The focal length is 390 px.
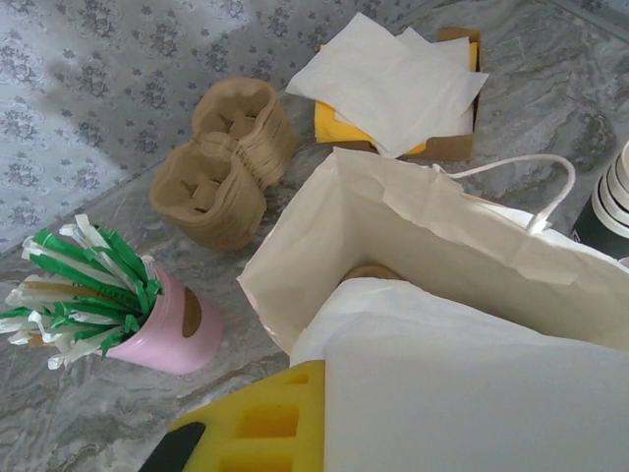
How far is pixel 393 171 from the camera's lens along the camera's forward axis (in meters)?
0.260

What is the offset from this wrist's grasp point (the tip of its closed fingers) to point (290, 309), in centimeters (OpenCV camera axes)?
(-2.5, 2.3, 21.8)

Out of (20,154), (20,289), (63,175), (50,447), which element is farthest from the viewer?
(63,175)

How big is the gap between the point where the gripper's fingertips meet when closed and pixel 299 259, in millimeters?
207

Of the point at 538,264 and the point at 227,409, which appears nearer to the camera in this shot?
the point at 227,409

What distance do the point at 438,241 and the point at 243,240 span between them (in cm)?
29.6

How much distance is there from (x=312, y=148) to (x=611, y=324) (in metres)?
0.475

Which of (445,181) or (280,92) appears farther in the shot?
(280,92)

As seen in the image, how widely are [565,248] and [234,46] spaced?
57.5 centimetres

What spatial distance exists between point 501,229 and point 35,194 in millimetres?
686

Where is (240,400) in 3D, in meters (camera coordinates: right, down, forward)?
(-0.015, 0.030, 0.071)

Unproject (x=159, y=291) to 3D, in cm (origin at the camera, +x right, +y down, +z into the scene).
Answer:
(-15.6, 5.4, 37.6)

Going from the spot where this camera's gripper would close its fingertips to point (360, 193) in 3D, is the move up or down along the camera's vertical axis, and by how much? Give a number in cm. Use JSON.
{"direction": "up", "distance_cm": 6.9}

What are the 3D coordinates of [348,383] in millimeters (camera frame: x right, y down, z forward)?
(6, 29, 76)

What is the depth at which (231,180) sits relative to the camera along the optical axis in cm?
44.7

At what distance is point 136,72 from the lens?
0.561m

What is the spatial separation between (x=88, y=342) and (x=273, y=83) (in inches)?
21.25

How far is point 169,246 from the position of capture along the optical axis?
0.590m

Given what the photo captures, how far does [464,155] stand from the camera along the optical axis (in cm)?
54.5

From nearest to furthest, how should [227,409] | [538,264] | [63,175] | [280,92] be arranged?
[227,409] → [538,264] → [63,175] → [280,92]

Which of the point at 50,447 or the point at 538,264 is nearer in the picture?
the point at 538,264

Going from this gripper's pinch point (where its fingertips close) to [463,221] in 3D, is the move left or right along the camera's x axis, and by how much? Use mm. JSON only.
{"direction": "right", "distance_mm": 93}

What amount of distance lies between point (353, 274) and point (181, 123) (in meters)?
0.429

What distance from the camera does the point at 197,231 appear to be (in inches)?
18.02

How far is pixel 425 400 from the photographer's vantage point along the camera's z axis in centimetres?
6.9

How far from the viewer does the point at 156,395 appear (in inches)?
19.34

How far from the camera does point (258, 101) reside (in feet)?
1.698
